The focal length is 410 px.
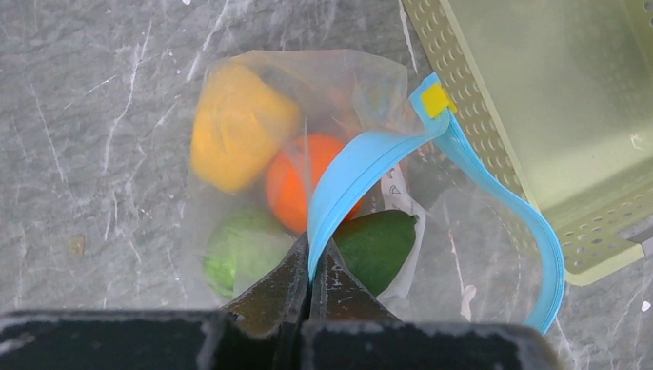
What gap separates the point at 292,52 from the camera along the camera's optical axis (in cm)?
35.4

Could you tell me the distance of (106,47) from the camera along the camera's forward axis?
1.130 ft

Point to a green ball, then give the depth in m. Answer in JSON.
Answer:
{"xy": [239, 257], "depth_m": 0.289}

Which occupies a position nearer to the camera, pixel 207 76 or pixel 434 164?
pixel 207 76

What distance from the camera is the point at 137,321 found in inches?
1.35

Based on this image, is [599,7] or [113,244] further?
[599,7]

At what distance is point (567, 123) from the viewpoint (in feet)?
1.219

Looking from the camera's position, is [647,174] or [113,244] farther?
[647,174]

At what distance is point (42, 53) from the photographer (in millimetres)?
341

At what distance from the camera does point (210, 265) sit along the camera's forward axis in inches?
11.67

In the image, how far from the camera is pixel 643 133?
37.7cm

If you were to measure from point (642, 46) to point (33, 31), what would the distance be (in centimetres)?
53.4

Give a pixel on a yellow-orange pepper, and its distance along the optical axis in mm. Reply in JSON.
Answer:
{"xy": [235, 126], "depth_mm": 293}

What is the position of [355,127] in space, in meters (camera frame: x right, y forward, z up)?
(0.025, 0.355, 0.049)

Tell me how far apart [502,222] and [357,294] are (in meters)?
0.318

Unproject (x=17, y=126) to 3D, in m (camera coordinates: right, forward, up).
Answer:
(-0.254, 0.340, 0.048)

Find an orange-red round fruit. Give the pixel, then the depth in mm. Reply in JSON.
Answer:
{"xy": [299, 176], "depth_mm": 294}

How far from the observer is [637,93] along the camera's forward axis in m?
0.376

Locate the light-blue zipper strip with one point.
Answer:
(356, 167)

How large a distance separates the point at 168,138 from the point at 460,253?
0.273 m

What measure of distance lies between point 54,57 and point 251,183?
0.201m
